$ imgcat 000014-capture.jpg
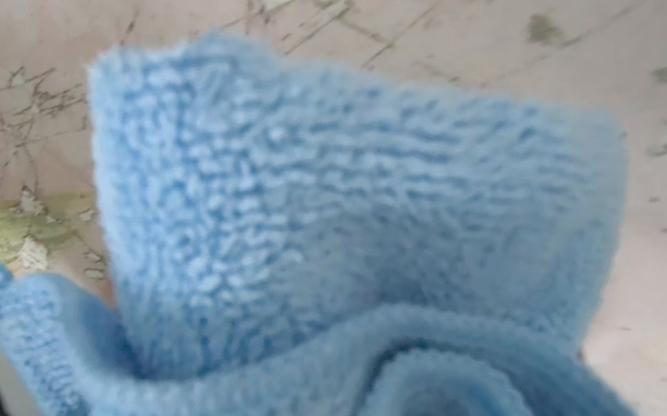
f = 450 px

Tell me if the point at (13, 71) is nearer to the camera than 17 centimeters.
No
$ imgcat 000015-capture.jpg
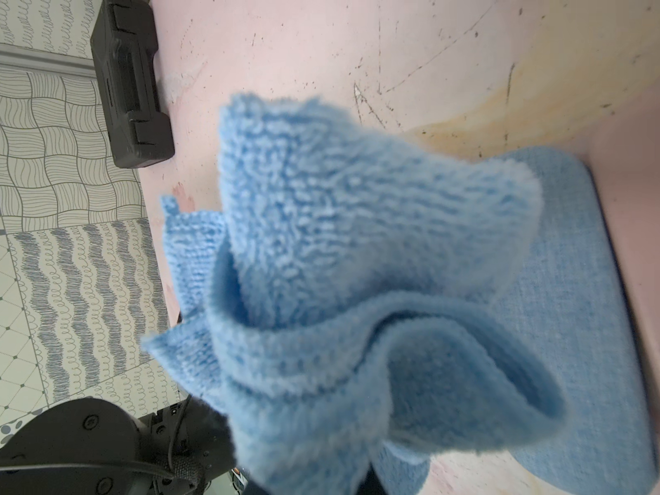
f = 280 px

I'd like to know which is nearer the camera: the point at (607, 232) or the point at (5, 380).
point at (607, 232)
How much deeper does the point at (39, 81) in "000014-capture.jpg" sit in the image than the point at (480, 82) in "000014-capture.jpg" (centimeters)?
6.5
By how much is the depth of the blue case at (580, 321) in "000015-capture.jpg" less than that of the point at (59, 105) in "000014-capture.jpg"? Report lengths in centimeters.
7.8
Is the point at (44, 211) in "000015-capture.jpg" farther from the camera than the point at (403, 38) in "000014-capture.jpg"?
Yes
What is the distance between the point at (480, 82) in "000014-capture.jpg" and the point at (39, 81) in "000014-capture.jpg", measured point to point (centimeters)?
19.6
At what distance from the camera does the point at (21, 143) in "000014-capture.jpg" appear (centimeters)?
22.6
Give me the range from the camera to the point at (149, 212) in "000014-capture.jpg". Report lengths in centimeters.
5.2
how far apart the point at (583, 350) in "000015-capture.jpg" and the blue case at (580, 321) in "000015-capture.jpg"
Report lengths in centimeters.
1.2
